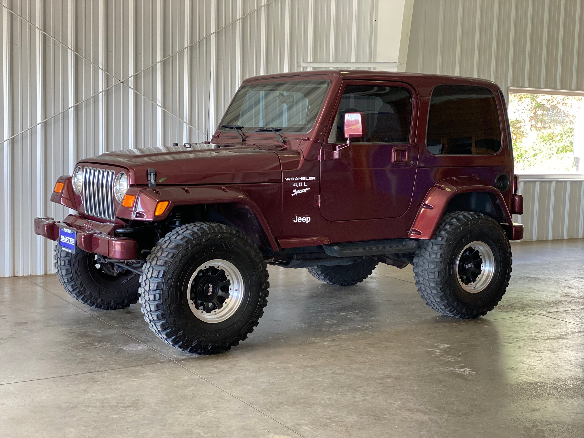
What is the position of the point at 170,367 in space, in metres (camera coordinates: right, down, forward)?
(-0.78, 0.96, 4.34)

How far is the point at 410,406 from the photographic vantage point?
3738 mm

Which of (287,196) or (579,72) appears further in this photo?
(579,72)

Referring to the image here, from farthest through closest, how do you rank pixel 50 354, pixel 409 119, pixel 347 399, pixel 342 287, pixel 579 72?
pixel 579 72, pixel 342 287, pixel 409 119, pixel 50 354, pixel 347 399

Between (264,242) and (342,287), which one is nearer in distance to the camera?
(264,242)

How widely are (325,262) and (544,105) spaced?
689cm

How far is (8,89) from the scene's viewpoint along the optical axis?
22.7 feet

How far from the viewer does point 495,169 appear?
587 cm

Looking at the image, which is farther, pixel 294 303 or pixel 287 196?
pixel 294 303

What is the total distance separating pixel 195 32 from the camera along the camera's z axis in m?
7.91

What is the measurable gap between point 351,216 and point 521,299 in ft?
7.63

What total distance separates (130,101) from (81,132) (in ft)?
2.16

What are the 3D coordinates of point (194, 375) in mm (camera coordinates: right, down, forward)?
(-608, 977, 4191)

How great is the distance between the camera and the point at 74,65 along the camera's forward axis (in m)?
7.25

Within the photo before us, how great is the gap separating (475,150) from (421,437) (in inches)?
122

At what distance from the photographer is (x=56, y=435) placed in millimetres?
3275

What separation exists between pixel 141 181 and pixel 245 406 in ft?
5.38

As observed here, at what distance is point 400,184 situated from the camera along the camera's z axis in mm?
5375

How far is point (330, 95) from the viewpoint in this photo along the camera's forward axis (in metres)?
5.06

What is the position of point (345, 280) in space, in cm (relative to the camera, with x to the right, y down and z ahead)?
(55, 63, 692)

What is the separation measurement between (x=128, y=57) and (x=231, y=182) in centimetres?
358

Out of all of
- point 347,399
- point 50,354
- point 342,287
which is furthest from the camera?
point 342,287

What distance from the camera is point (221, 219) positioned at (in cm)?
494
